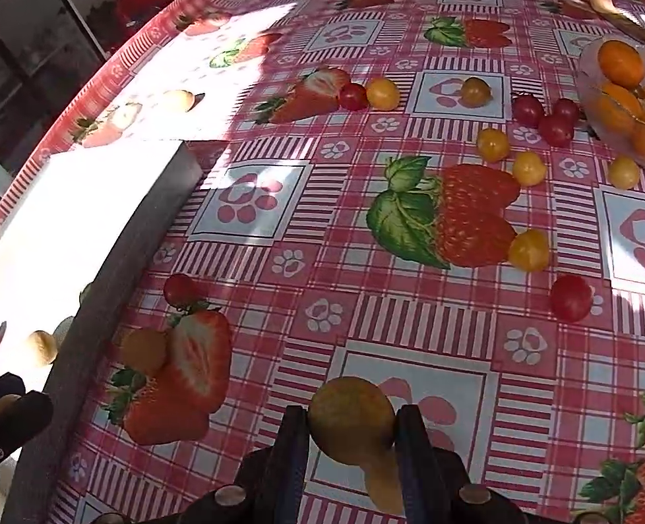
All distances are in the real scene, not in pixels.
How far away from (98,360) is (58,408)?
0.137 ft

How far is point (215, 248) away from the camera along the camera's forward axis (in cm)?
24.7

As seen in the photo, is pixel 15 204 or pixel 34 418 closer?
pixel 34 418

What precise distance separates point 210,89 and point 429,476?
414 mm

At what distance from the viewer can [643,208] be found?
18.2 centimetres

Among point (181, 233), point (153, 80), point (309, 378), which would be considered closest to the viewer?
point (309, 378)

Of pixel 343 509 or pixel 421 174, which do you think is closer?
pixel 343 509

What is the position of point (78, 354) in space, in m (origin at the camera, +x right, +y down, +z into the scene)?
(-0.147, 0.050, 0.206)

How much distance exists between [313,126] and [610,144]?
20.7 centimetres

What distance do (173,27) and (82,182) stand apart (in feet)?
1.010

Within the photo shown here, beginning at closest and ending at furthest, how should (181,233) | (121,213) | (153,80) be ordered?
1. (181,233)
2. (121,213)
3. (153,80)

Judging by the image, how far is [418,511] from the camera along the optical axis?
0.221ft

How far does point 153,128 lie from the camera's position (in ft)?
1.247

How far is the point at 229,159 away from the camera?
11.87 inches

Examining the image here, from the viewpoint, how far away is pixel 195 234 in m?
0.260

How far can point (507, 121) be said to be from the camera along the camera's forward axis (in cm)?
24.7

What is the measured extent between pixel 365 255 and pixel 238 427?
108 mm

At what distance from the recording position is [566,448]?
13.1cm

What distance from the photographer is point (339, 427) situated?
104 millimetres

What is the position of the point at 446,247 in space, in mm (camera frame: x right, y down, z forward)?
(63, -8, 202)

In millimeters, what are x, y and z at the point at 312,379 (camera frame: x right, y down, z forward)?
(-5, 54, 182)

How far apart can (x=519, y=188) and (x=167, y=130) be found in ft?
1.041

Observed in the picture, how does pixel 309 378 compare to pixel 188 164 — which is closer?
pixel 309 378
